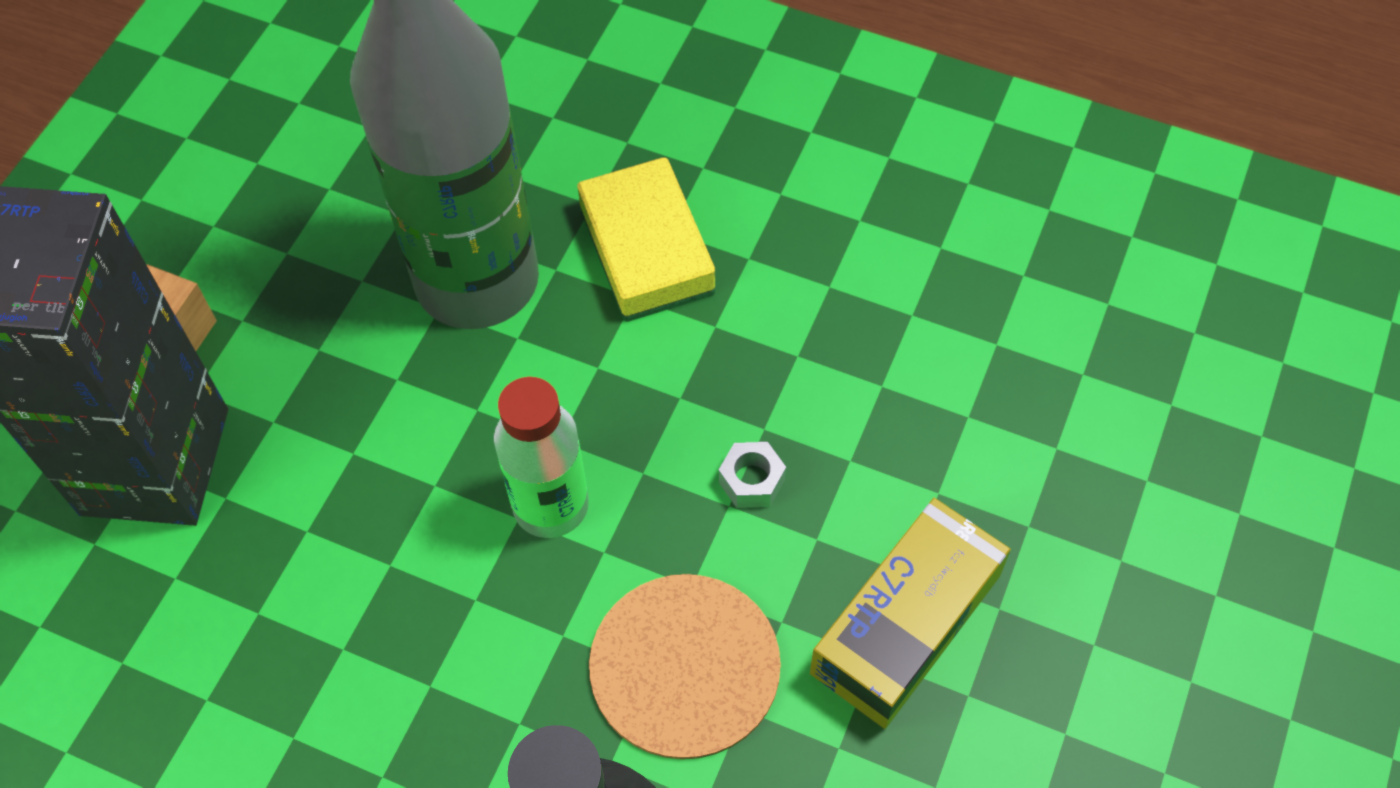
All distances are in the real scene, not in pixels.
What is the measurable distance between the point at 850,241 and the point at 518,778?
0.532 meters

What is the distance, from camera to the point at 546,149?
100.6 cm

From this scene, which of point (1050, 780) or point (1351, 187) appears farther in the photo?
point (1351, 187)

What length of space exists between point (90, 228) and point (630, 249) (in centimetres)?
31.7

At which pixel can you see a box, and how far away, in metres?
(908, 612), 0.810 metres

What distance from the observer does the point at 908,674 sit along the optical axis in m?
0.794

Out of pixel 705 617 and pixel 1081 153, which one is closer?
pixel 705 617

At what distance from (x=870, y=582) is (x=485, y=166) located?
0.961 ft

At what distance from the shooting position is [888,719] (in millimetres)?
805

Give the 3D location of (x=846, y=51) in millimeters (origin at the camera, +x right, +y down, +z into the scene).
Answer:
(96, -225, 1042)

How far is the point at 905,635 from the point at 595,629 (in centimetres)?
16.6

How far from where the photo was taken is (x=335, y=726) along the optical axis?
825 millimetres

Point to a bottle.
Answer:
(540, 459)

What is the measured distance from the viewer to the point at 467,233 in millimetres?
858

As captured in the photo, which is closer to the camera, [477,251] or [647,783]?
[647,783]

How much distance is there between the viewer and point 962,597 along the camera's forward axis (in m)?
0.814

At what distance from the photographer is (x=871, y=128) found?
101.1 centimetres

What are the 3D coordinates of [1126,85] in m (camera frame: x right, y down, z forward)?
(0.493, -0.357, 1.836)

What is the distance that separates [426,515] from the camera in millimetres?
883
